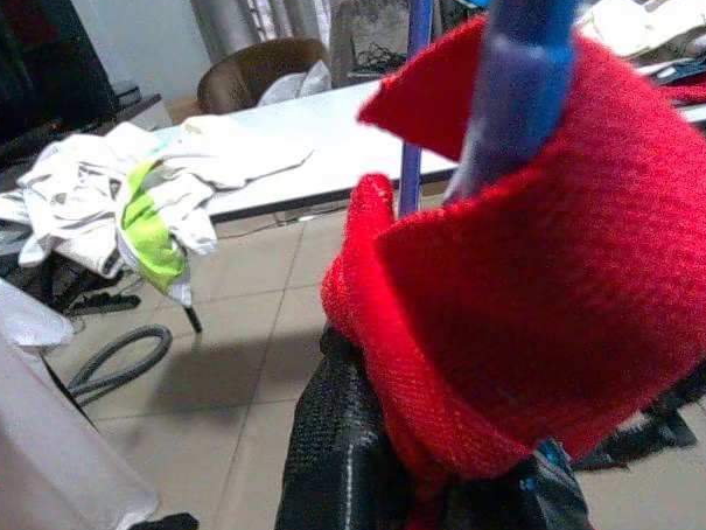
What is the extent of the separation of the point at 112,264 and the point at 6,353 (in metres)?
0.24

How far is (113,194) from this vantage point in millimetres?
826

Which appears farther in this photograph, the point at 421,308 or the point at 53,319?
the point at 53,319

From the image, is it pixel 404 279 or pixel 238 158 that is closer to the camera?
pixel 404 279

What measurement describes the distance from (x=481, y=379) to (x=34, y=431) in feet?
3.23

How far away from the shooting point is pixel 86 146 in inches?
35.22

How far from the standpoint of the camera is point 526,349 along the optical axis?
52 mm

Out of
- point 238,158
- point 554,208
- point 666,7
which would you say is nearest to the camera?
point 554,208

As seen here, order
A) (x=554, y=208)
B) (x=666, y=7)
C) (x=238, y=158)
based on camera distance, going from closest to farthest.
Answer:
(x=554, y=208), (x=666, y=7), (x=238, y=158)

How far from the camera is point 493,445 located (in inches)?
2.06

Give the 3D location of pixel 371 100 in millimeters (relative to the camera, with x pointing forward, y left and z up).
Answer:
(63, -3, 22)

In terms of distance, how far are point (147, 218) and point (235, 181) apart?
16.5 centimetres

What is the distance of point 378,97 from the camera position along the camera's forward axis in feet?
0.20

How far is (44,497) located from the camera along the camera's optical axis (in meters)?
0.85

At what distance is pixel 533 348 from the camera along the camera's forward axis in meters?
0.05

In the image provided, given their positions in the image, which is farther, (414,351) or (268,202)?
(268,202)

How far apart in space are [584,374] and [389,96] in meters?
0.04

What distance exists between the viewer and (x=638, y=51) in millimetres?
669

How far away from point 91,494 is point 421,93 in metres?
1.09

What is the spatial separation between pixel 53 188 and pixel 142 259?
258mm

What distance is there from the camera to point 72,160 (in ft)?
2.80

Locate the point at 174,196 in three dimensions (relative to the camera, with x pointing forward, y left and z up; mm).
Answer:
(769, 288, 110)

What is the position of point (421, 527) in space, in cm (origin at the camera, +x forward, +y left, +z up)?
(6.4, -0.9, -3.6)
